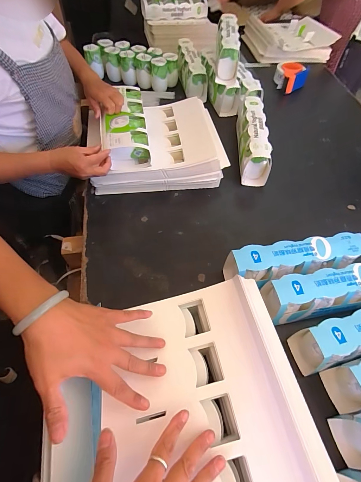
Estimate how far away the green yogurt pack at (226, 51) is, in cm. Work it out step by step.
Endpoints: (230, 13), (226, 81)
Real size ≈ 22.1 cm
Size in pixels = √((230 - 226)² + (81 - 13)²) = 68 px
Focal length ≈ 260 px
Distance from the camera = focal length × real size / size in pixels = 260 × 22.1 / 68 = 84.5 cm
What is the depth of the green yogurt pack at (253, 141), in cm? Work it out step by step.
Endpoints: (250, 96), (258, 187)
Real size ≈ 26.4 cm
Size in pixels = √((258 - 250)² + (187 - 96)²) = 91 px
Distance from the camera = focal length × real size / size in pixels = 260 × 26.4 / 91 = 75.4 cm
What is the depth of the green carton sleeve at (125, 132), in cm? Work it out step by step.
Endpoints: (118, 86), (128, 168)
Real size ≈ 21.2 cm
Size in pixels = √((128 - 118)² + (168 - 86)²) = 83 px
Distance from the camera = focal length × real size / size in pixels = 260 × 21.2 / 83 = 66.4 cm
